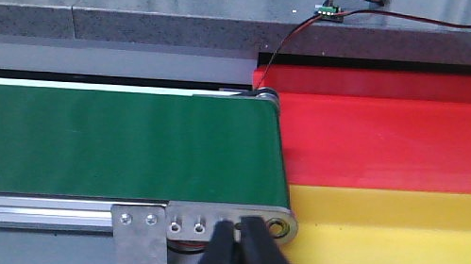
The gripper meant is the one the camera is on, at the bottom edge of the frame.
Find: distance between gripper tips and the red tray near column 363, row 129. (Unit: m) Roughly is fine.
0.43

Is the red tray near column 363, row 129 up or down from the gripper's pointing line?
down

